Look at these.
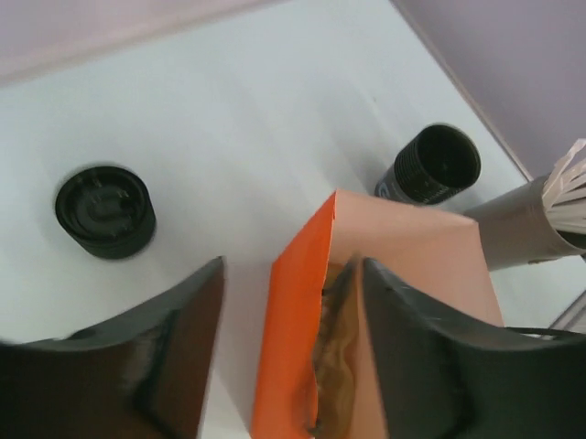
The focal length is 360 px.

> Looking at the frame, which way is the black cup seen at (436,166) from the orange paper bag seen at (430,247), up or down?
up
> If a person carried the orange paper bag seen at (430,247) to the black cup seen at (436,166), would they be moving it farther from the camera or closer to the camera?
farther
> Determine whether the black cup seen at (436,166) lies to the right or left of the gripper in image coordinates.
right
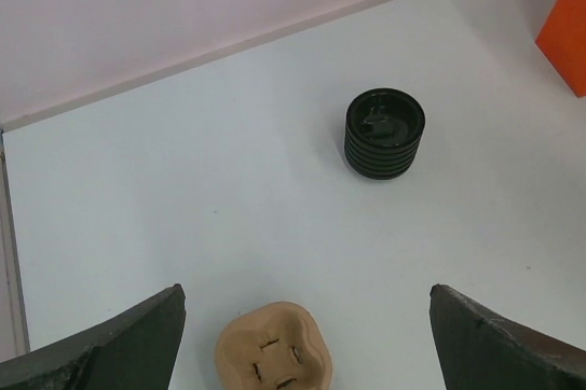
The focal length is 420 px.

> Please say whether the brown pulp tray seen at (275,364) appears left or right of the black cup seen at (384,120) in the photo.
left
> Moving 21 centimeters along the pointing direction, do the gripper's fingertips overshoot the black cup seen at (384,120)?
no
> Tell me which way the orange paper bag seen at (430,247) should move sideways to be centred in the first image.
left
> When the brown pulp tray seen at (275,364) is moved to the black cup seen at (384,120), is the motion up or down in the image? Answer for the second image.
up
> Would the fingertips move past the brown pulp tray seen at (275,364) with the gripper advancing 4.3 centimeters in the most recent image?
no
